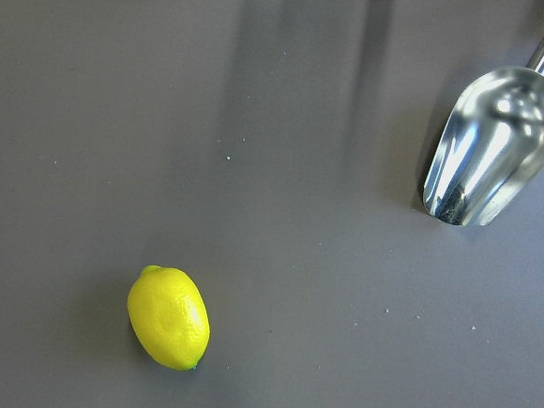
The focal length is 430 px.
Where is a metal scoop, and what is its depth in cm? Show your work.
Pixel: (491, 147)
Edges: (465, 224), (523, 68)
Size in pixels = √((523 − 465)² + (224 − 68)²) = 166 px
Physical size ≈ 15.0 cm
Distance from the camera = focal length × physical size / size in pixels = 430 × 15.0 / 166 = 38.9 cm
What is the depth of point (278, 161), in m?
0.421
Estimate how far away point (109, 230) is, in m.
0.415
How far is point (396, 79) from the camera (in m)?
0.428
